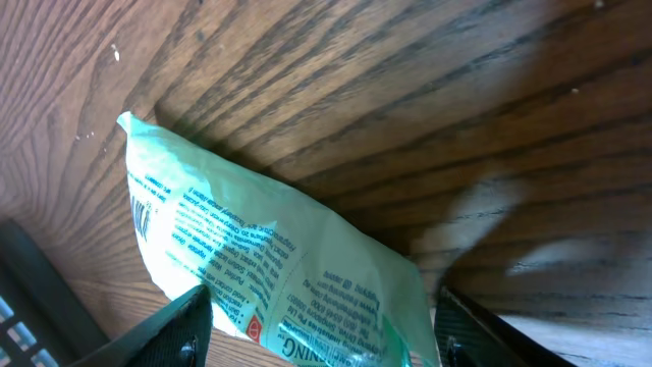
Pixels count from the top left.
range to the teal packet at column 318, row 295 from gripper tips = 1 cm
